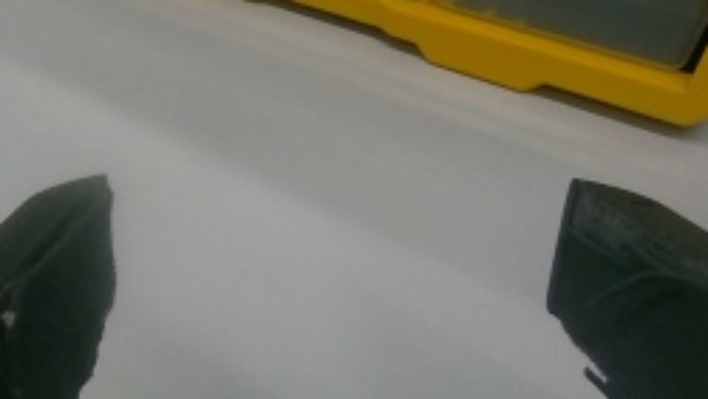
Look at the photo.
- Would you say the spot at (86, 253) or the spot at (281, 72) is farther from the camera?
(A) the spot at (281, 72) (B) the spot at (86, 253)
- A
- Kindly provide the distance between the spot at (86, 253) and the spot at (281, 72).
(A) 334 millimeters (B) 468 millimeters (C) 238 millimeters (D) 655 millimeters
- C
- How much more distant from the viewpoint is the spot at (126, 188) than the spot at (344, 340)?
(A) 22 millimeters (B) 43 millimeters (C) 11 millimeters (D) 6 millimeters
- B
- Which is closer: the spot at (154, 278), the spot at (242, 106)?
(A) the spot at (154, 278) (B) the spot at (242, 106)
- A
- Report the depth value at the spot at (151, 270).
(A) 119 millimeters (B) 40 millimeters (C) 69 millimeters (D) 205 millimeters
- D
